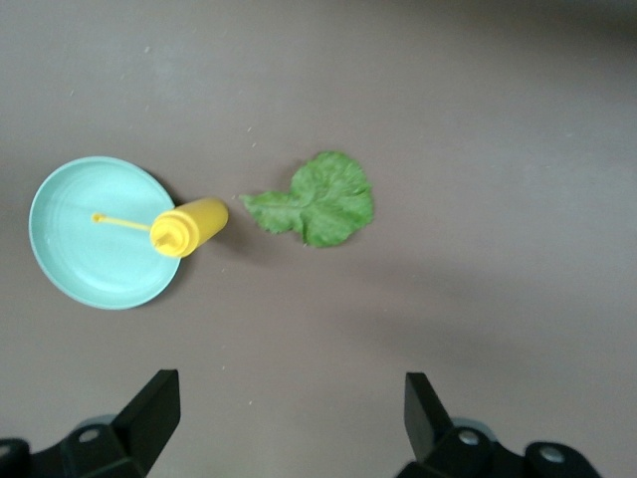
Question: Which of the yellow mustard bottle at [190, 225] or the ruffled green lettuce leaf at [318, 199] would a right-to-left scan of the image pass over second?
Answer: the yellow mustard bottle

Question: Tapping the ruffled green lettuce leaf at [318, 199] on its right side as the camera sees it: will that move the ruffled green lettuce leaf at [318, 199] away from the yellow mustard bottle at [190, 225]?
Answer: no

